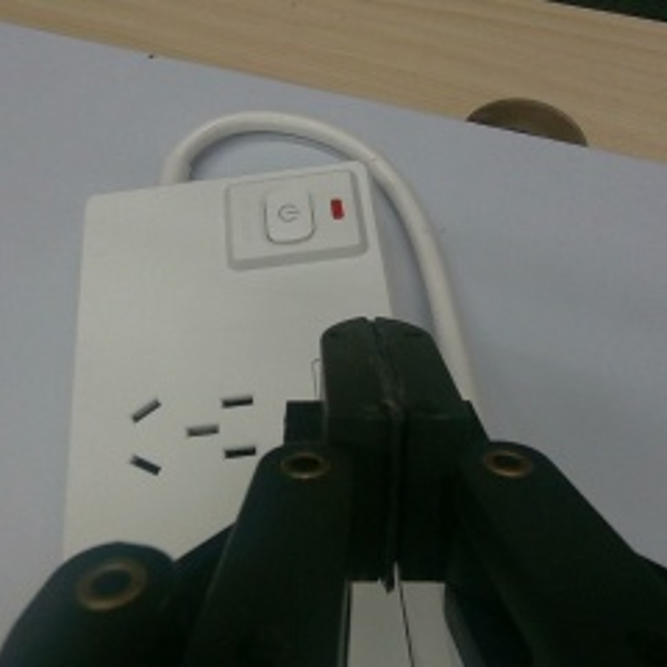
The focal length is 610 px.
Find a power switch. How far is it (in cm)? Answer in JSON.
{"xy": [287, 201], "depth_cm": 17.1}
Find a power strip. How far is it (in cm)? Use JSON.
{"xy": [232, 262], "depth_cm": 16.6}
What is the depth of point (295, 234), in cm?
16.7
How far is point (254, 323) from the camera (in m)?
0.159
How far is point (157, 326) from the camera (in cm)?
16.1
